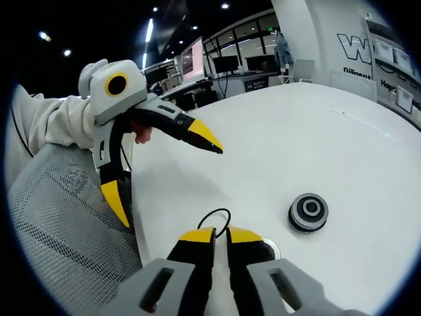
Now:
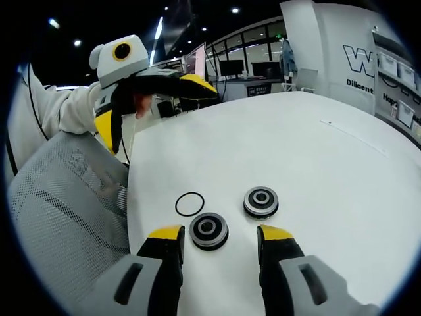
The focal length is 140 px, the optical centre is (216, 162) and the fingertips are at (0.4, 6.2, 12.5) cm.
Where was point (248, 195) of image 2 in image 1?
[295, 204]
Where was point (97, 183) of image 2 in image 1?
[99, 196]
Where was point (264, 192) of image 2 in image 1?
[314, 201]
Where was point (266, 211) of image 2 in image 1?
[316, 225]
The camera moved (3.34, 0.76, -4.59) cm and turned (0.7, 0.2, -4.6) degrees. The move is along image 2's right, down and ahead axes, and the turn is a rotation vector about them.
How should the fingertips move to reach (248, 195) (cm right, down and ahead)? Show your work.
Same point in image 1: (295, 204)
Lens distortion: too large to triangulate
Depth ≈ 16.4 cm
Right of the camera ≈ 3.9 cm
Down from the camera ≈ 4.0 cm
Offset = (right, down, depth) − fingertips = (3.9, 4.0, 16.4) − (0.4, 6.2, 12.5) = (3.5, -2.2, 3.9) cm
If I closed now, would that point be between the fingertips? no
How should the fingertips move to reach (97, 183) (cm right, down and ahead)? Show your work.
Same point in image 1: (99, 196)
Lens distortion: too large to triangulate
Depth ≈ 20.5 cm
Right of the camera ≈ -24.2 cm
Down from the camera ≈ 4.3 cm
Offset = (right, down, depth) − fingertips = (-24.2, 4.3, 20.5) − (0.4, 6.2, 12.5) = (-24.6, -1.9, 8.0) cm
If I closed now, would that point be between the fingertips? no
